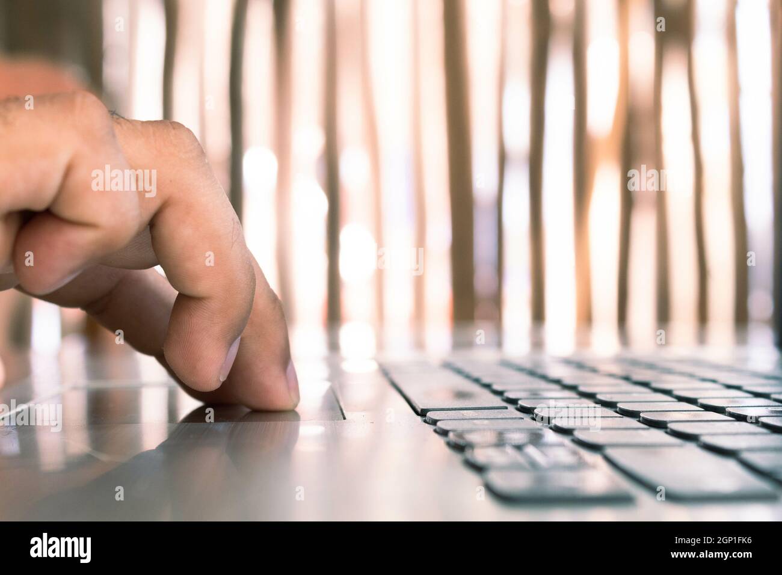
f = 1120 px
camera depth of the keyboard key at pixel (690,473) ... 12.2 cm
